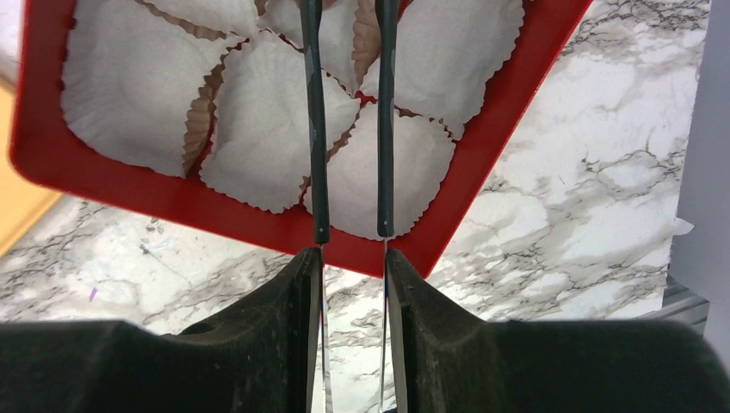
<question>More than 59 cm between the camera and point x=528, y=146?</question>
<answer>No.</answer>
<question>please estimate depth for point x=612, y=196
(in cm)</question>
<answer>29.6 cm.</answer>
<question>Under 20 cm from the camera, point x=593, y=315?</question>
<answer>No.</answer>
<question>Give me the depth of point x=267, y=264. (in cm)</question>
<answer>26.2 cm.</answer>
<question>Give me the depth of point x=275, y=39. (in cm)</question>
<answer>19.1 cm.</answer>
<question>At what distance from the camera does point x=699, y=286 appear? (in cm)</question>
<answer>36.6 cm.</answer>
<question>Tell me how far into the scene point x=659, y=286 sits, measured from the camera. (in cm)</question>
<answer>36.0 cm.</answer>
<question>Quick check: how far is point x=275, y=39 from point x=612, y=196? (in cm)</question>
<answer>27.5 cm.</answer>
